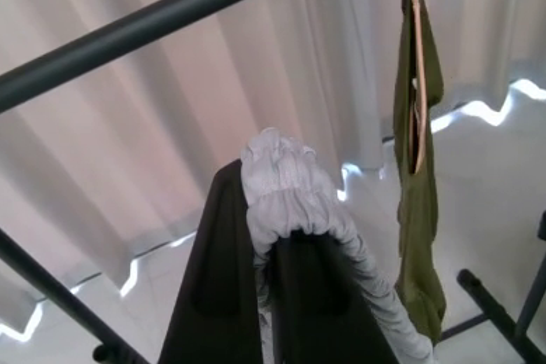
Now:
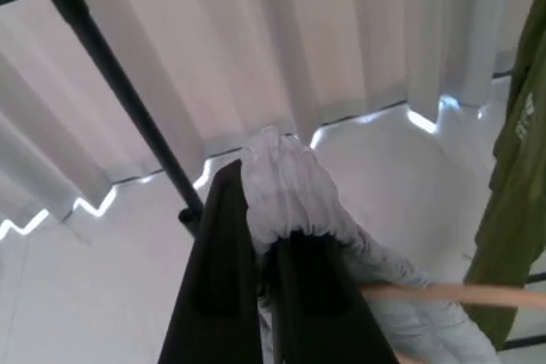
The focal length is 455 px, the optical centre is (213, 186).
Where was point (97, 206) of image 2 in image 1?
[22, 330]
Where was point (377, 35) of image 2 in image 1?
[273, 121]
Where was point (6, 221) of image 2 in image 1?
out of view
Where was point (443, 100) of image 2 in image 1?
[345, 168]
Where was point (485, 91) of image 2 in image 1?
[379, 155]
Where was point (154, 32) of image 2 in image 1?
[57, 148]
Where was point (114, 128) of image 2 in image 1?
[29, 246]
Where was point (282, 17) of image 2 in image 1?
[181, 117]
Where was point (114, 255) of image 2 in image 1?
out of view
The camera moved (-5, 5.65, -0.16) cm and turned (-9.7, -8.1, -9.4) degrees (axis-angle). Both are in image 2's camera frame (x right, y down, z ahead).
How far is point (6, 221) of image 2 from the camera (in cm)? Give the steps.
Match in image 1: out of view, so can't triangulate
Depth ≈ 181.8 cm
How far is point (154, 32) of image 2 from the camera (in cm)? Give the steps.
Match in image 1: (57, 148)
Lens distortion: small
Corrected for the turn = (57, 148) rotated by (9.7, 8.1, 9.4) degrees = (136, 52)
Parallax in y = 52 - 32 = 20 px
Pixels from centre = 52 - 186 = -134 px
Depth = (focal length * move down - pixels from centre * move ahead) / parallax = (455 * 5.65 - (-134) * (-0.16)) / 20 = (2570.75 - 21.44) / 20 = 2549.31 / 20 = 127.5 cm
